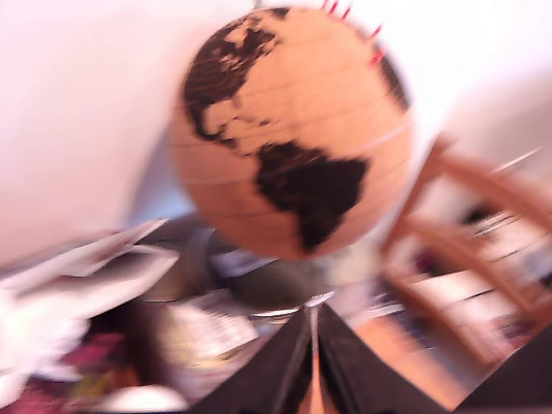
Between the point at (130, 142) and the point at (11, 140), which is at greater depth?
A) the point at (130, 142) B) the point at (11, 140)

A

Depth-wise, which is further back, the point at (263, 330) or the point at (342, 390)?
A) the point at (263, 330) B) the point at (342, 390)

A

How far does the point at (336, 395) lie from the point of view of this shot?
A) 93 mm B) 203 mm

A

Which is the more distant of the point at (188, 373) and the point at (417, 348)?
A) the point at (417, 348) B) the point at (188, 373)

A

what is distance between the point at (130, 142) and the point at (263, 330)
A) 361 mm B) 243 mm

B

